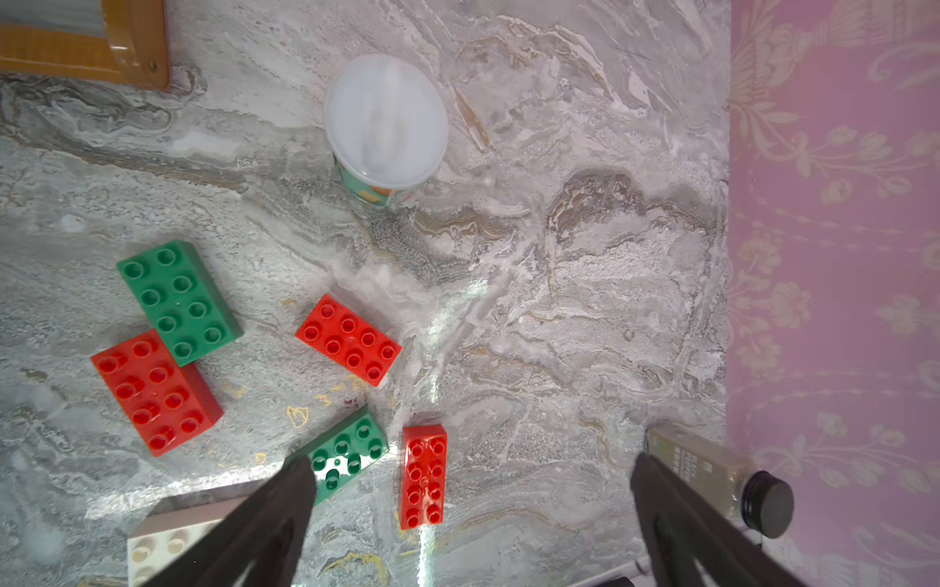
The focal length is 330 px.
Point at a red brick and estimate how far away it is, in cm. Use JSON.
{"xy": [424, 478], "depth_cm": 24.5}
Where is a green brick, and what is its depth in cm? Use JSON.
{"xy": [351, 447], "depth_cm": 22.8}
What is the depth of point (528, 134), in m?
0.293
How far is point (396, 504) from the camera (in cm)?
25.8
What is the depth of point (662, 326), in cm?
35.2
